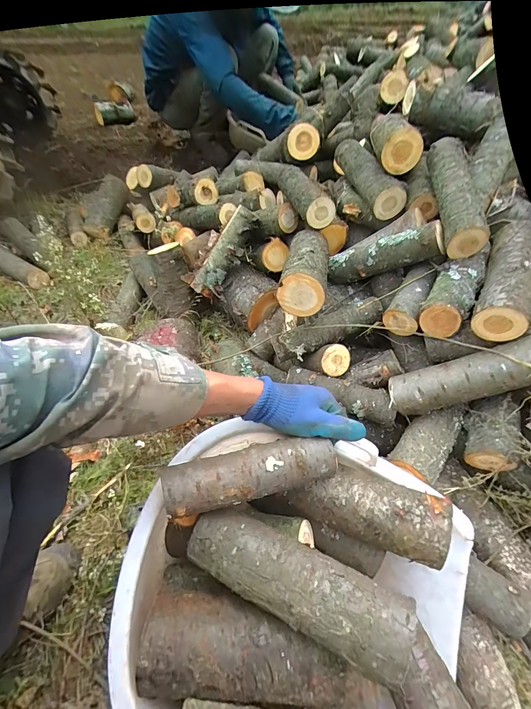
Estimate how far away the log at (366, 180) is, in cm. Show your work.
Endpoints: (343, 141), (398, 215)
Actual span ~ 19.5 cm
Span in the image = sqrt((398 - 343)**2 + (215 - 141)**2) = 92 px
Focal length ~ 330 px
Distance = focal length * actual span / span in the image = 330 * 19.5 / 92 = 69.9 cm
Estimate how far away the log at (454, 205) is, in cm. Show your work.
Endpoints: (445, 137), (471, 256)
Actual span ~ 20.7 cm
Span in the image = sqrt((471 - 445)**2 + (256 - 137)**2) = 122 px
Distance = focal length * actual span / span in the image = 330 * 20.7 / 122 = 56.0 cm
